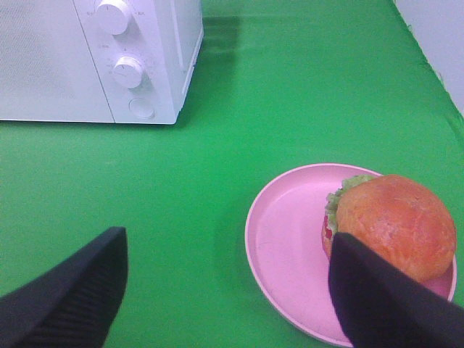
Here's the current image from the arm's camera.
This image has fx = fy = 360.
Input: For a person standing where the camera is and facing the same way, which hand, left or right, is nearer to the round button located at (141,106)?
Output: Left.
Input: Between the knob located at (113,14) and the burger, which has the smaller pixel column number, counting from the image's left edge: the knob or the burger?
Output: The knob.
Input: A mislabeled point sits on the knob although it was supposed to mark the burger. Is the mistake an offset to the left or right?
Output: Left.
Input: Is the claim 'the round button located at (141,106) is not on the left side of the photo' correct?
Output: No.
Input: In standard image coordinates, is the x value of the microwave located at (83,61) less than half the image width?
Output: Yes.
